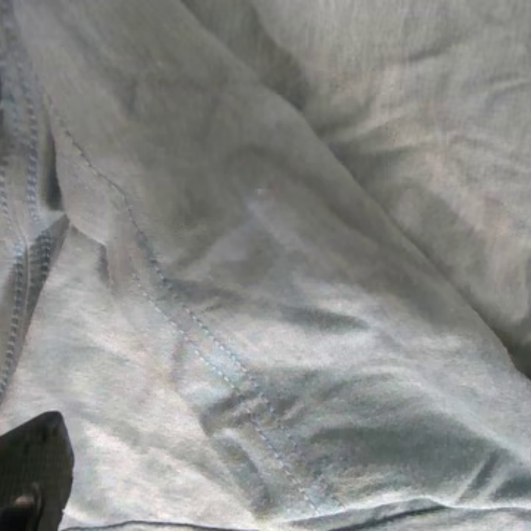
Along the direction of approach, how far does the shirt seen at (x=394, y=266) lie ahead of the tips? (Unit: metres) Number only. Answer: 0.045
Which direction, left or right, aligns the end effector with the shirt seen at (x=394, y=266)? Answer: right
